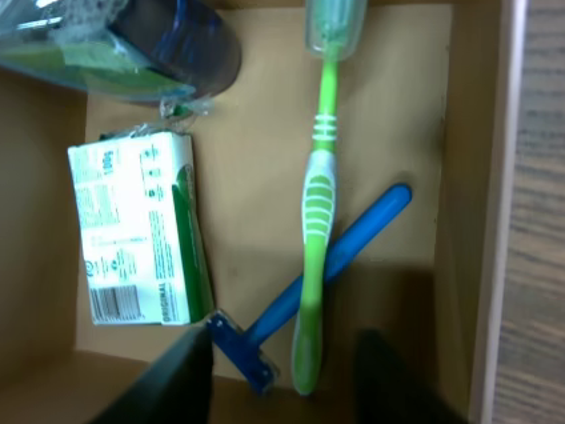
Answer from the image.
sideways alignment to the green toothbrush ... right by 2 cm
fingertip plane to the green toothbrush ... 7 cm
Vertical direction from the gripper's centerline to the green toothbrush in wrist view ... up
